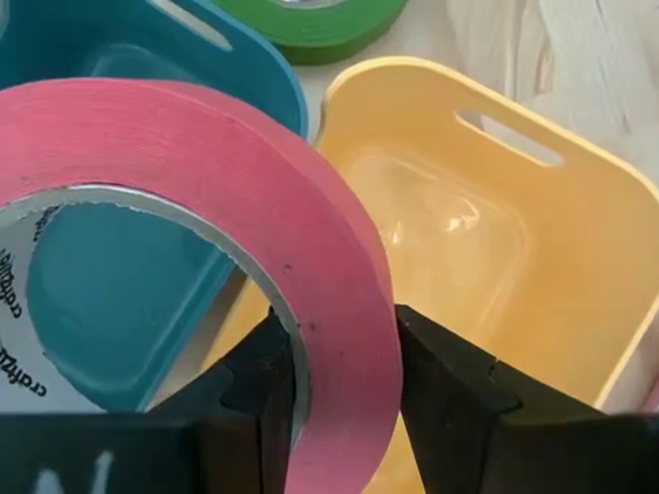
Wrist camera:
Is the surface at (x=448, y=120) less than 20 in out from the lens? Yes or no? Yes
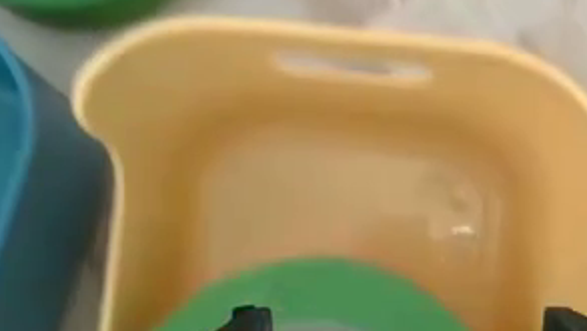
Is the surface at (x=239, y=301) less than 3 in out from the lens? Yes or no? No
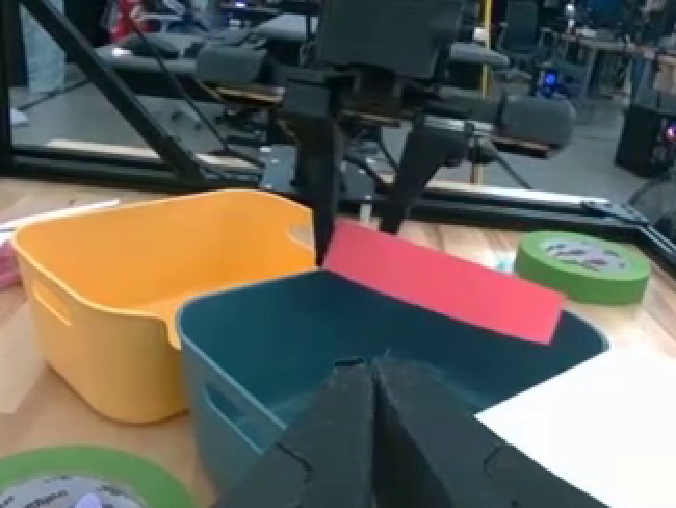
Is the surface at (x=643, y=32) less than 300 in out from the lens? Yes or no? Yes
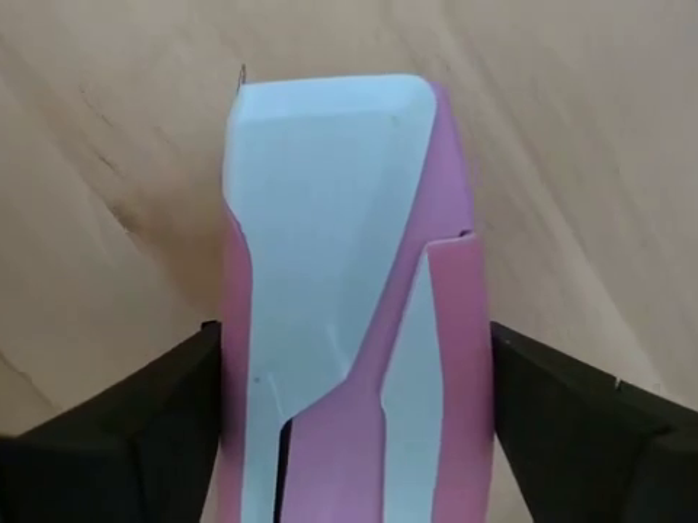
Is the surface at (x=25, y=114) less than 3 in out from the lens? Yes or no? No
